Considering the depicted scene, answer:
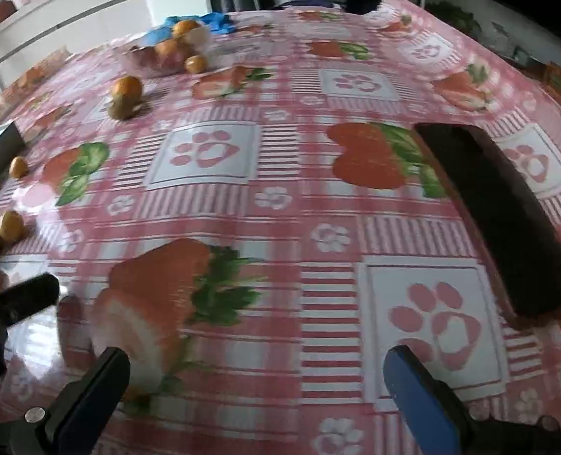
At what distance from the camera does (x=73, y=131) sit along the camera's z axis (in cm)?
22.9

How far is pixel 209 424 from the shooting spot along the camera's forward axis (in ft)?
0.278

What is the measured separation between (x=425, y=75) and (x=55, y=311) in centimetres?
36.9

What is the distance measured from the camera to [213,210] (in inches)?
5.80

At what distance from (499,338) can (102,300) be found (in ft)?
0.586

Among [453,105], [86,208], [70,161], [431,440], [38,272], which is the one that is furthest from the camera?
[453,105]

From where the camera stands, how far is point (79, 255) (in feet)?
0.439

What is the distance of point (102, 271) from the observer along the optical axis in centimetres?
12.7

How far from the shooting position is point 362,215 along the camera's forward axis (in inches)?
5.64

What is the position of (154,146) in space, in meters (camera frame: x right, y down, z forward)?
(-0.085, -0.058, 0.191)

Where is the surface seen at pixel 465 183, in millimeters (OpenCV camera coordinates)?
(105, -28, 147)

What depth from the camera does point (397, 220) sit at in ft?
0.463

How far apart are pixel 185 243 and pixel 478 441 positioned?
0.135 meters

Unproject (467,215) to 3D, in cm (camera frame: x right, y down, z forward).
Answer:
(9.6, -0.9, 13.5)

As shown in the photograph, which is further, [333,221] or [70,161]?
[70,161]

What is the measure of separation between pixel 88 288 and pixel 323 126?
0.171m

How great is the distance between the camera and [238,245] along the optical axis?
0.134m

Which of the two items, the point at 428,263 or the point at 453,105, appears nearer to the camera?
the point at 428,263

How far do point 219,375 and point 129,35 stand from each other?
0.688 m

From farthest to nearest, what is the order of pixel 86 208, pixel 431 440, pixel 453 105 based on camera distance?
pixel 453 105 → pixel 86 208 → pixel 431 440

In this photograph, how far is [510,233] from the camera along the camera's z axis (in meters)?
0.124

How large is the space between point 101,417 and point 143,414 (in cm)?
2.3

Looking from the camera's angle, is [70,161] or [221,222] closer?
[221,222]
